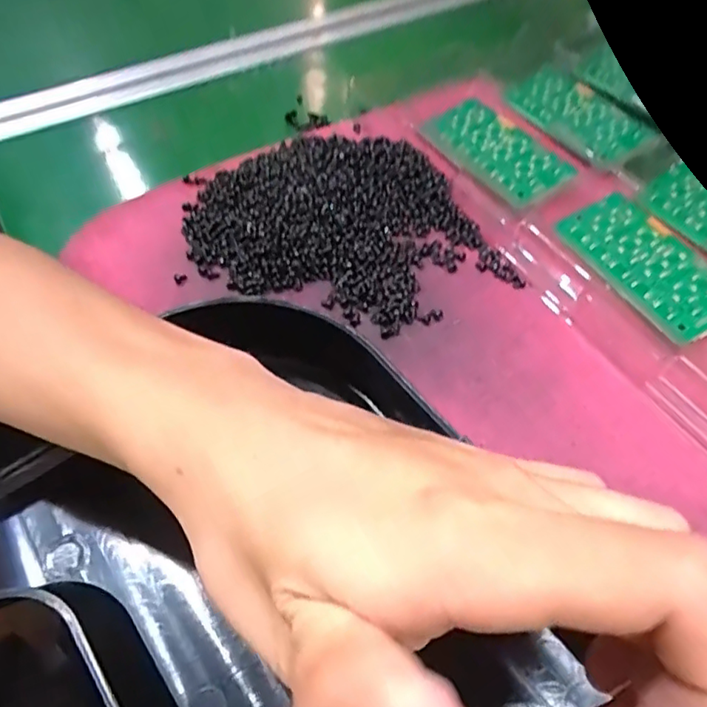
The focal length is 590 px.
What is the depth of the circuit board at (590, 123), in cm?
37.7
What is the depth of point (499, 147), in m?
0.347
